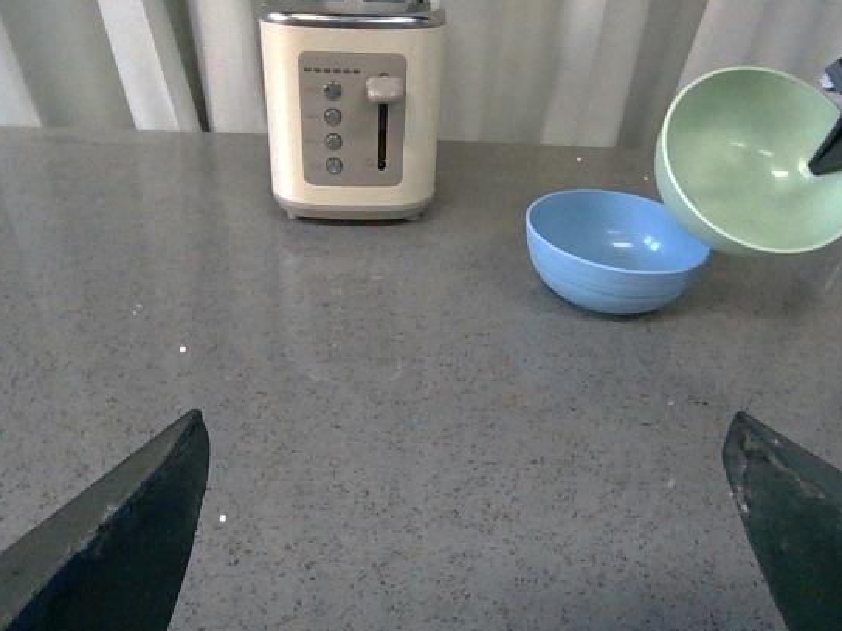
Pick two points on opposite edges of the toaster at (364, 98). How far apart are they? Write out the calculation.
Physical span ≈ 14.3 cm
Edges: (267, 98), (439, 98)
Apparent span = 439 - 267 = 172 px
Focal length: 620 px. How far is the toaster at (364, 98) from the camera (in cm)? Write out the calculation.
Depth = focal length * physical span / apparent span = 620 * 14.3 / 172 = 51.5 cm
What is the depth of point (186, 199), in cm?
62.2
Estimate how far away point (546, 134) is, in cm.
78.6
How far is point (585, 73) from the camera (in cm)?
73.3
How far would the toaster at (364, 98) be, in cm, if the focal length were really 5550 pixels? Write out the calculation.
Depth = focal length * physical span / apparent span = 5550 * 14.3 / 172 = 461.4 cm
